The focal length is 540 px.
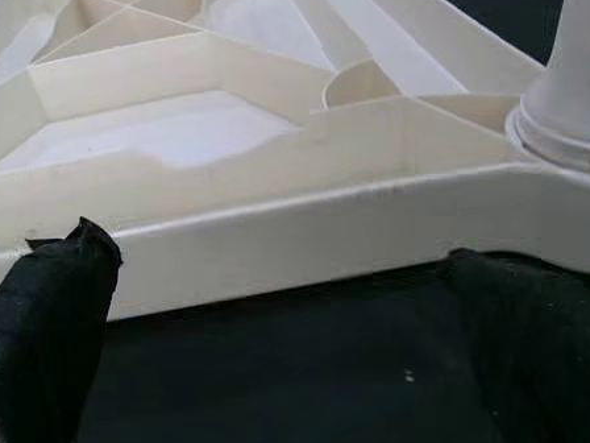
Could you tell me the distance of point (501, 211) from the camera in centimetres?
14.9

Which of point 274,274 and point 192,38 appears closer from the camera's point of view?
point 274,274

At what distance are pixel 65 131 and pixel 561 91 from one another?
0.686 ft

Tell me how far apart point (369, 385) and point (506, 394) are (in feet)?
0.181

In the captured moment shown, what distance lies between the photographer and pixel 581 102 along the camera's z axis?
5.58 inches

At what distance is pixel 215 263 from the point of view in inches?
5.88

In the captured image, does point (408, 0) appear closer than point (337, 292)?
No

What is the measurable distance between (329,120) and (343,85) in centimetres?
5.6

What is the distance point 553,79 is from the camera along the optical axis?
0.484 ft

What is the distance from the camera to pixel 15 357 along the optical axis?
0.060 m

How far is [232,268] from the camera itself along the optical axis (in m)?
0.151

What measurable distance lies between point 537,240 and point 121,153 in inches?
4.63

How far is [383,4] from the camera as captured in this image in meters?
0.299

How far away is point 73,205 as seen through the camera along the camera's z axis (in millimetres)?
146

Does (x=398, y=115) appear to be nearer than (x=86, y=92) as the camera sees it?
Yes

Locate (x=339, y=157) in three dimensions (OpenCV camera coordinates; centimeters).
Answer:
(1.2, -1.8, 15.1)

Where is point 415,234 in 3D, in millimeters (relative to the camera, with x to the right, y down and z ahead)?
(33, 3, 152)

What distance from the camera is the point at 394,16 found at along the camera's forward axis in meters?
0.285

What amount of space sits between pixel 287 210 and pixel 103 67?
15.9 centimetres

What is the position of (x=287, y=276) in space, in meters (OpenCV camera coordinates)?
(-0.002, 0.016, 0.156)

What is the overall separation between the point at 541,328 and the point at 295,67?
0.549 ft
